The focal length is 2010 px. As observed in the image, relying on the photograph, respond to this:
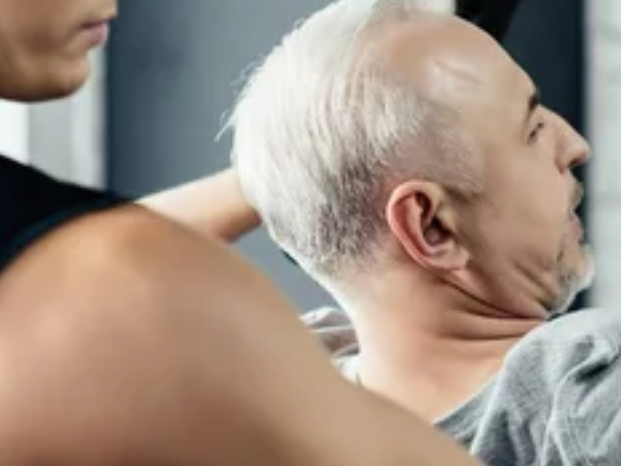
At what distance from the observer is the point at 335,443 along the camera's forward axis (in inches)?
34.2

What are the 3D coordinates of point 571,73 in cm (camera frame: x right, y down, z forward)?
(40, -24, 302)

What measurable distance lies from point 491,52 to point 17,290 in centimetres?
78

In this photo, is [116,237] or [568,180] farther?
[568,180]

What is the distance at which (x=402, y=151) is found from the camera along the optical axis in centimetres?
153

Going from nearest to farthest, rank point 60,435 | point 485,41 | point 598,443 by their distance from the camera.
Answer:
point 60,435 < point 598,443 < point 485,41

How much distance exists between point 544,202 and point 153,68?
4.83ft

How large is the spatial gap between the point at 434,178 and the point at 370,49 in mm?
111

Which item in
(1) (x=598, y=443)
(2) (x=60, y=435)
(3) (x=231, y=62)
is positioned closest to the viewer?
(2) (x=60, y=435)

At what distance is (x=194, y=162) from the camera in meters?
2.95

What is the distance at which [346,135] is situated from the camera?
1545 mm

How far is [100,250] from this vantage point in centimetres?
86

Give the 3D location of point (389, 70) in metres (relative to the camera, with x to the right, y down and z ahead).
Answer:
(0.06, -0.12, 1.53)

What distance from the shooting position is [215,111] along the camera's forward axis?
2.92 m

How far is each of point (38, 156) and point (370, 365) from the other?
1491 mm

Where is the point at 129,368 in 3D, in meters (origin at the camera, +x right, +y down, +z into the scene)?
(-0.08, 0.06, 0.84)

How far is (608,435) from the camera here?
1.30 m

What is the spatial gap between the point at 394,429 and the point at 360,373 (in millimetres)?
707

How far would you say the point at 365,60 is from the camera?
5.05ft

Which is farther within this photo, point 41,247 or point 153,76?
point 153,76

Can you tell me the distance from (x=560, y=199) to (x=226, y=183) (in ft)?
1.12

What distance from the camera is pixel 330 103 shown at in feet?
5.05

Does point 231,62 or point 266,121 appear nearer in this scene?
point 266,121
